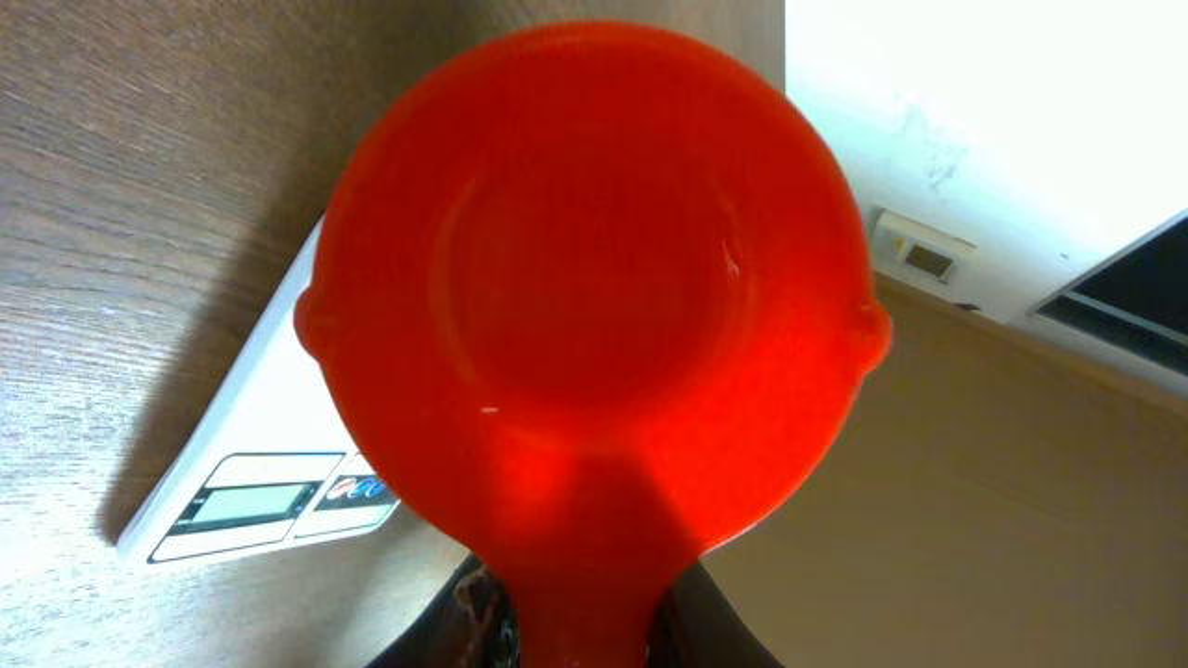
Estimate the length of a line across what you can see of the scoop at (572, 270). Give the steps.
True span ≈ 7.4 cm
Edge pixels: (427, 79), (762, 519)
Span in the image = √((762 - 427)² + (519 - 79)²) = 553 px
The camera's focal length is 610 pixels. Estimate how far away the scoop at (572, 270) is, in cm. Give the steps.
Depth = focal length · true span / span in the image = 610 · 7.4 / 553 = 8.2 cm
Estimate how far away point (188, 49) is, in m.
0.172
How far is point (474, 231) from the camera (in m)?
0.087
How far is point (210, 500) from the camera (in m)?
0.235
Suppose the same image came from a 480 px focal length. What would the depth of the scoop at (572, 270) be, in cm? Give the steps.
Depth = focal length · true span / span in the image = 480 · 7.4 / 553 = 6.4 cm
